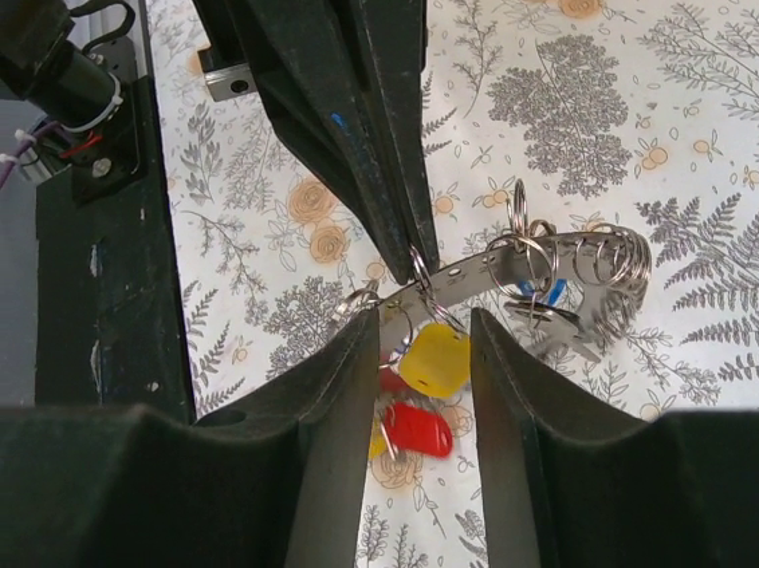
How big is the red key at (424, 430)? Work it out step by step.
Real size ≈ 3.6 cm
Endpoints: (385, 422), (452, 437)
Size in pixels = √((452 − 385)² + (437 − 422)²) = 69 px
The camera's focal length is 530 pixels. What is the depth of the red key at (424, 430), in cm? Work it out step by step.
Distance from the camera = focal length × real size / size in pixels = 530 × 3.6 / 69 = 27.7 cm
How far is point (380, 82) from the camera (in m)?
0.136
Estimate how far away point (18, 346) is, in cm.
40.1
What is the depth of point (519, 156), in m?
0.340
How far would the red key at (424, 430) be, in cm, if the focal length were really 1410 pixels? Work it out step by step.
Distance from the camera = focal length × real size / size in pixels = 1410 × 3.6 / 69 = 73.6 cm
